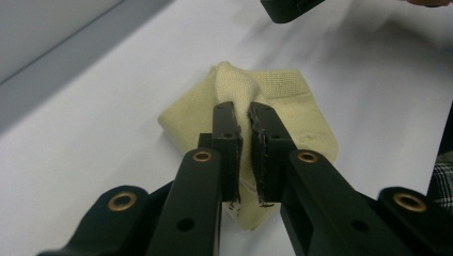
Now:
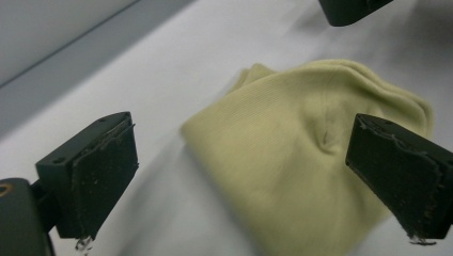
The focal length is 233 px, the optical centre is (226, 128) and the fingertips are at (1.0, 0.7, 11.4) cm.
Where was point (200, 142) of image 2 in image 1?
[172, 129]
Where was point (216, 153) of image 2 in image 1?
[184, 137]
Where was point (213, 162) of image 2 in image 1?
[182, 145]
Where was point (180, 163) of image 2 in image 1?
[159, 146]
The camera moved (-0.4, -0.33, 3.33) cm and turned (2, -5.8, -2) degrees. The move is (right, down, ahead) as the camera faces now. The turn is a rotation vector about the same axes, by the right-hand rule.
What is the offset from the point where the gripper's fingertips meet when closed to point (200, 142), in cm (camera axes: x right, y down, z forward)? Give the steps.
Match in image 1: (172, 129)
Lens distortion: small
Without the rotation = (172, 129) rotated by (-2, 5.8, 2) degrees = (196, 136)
Parallax in y = 136 − 142 = -6 px, too small to triangulate
Depth by eye ≈ 9.1 cm
Right of the camera = (x − centre x) × depth ÷ focal length = (200 − 226) × 9.1 ÷ 233 = -1.0 cm
Down from the camera = (y − centre y) × depth ÷ focal length = (142 − 128) × 9.1 ÷ 233 = 0.5 cm
Offset = (right, down, depth) − fingertips = (-1.0, 0.5, 9.1) − (1.0, 0.7, 11.4) = (-2.0, -0.2, -2.3) cm
Between the fingers? yes
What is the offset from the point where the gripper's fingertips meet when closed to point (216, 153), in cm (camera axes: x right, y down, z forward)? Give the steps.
Match in image 1: (184, 137)
Lens distortion: small, but the shift is too small to rely on once the turn is undone
Depth by eye ≈ 8.9 cm
Right of the camera = (x − centre x) × depth ÷ focal length = (216 − 226) × 8.9 ÷ 233 = -0.4 cm
Down from the camera = (y − centre y) × depth ÷ focal length = (153 − 128) × 8.9 ÷ 233 = 1.0 cm
Offset = (right, down, depth) − fingertips = (-0.4, 1.0, 8.9) − (1.0, 0.7, 11.4) = (-1.4, 0.3, -2.5) cm
Between the fingers? yes
